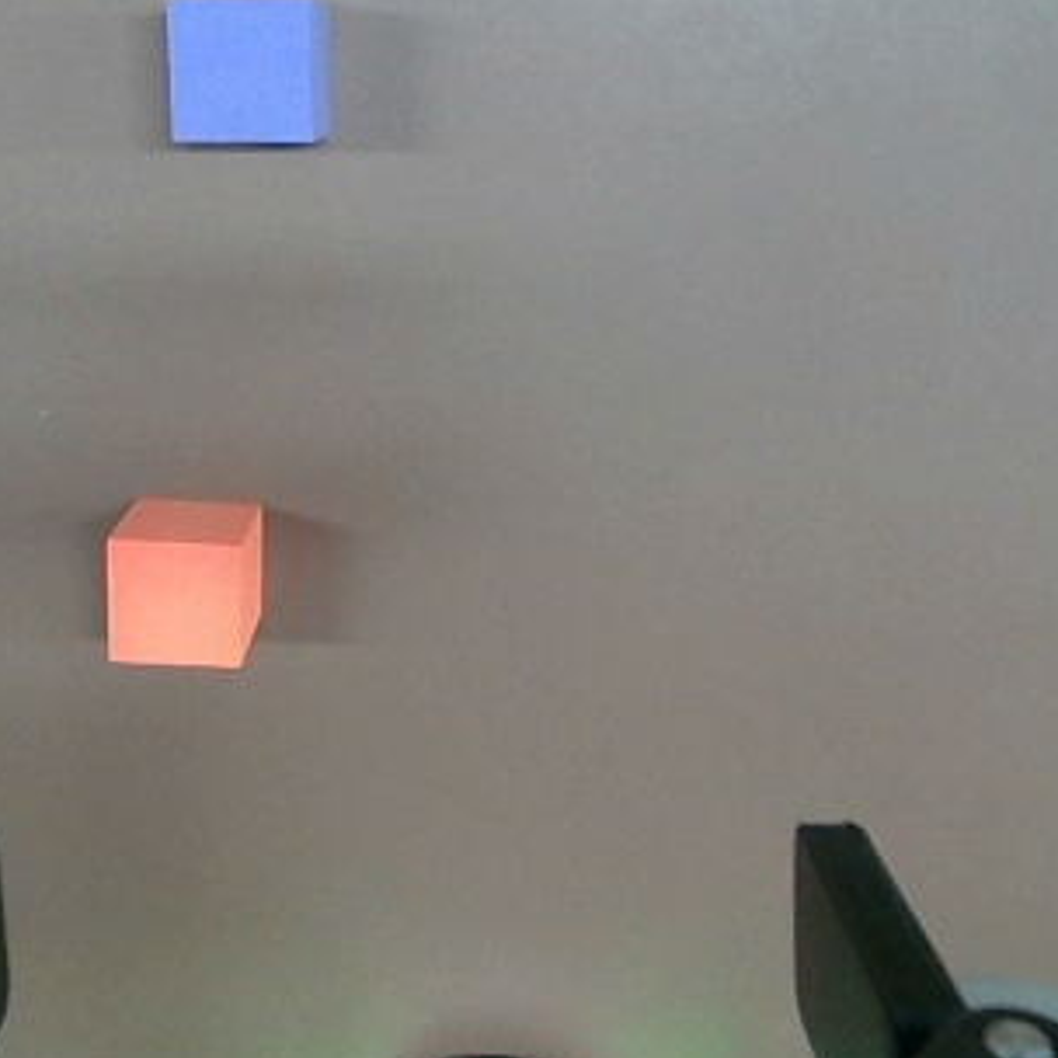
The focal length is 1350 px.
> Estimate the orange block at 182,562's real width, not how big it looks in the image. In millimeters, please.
69
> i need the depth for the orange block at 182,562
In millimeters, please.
609
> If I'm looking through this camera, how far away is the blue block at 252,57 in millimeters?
560
